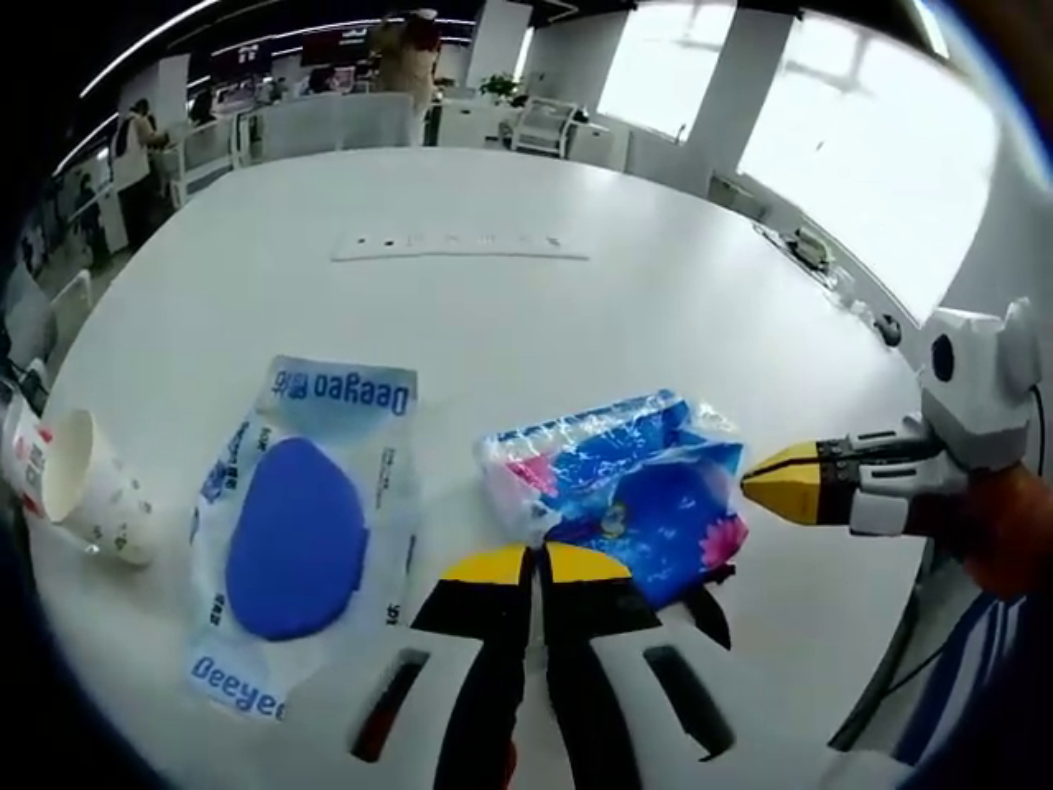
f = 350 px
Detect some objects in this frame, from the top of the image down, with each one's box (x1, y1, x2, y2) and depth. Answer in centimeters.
- white strip: [331, 225, 591, 262]; 31.9 cm
- white blue plastic packet: [186, 357, 420, 719]; 12.9 cm
- white blue plastic packet: [477, 390, 749, 607]; 14.9 cm
- blue oval object: [225, 438, 369, 642]; 12.5 cm

